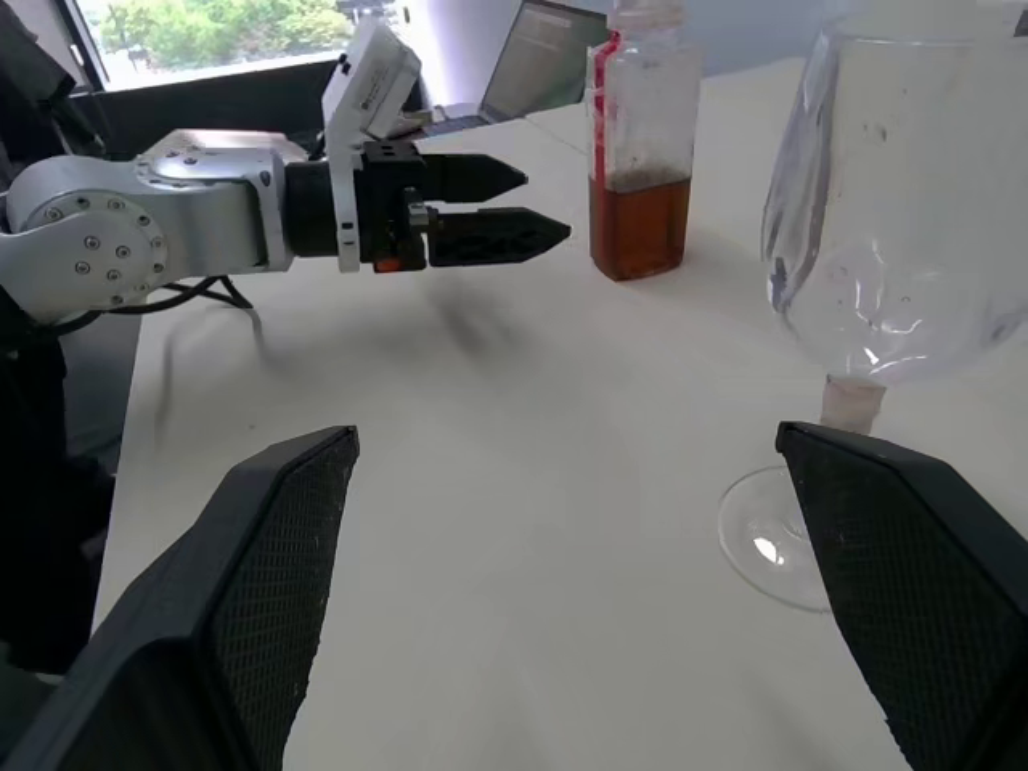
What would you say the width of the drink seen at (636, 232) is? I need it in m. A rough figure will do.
About 0.06 m
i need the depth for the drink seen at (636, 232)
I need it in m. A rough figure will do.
About 0.38 m
